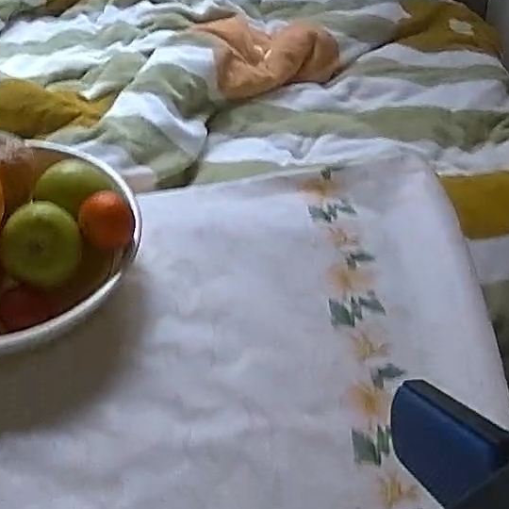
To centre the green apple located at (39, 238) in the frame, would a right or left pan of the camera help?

Left

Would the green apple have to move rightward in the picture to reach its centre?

Yes

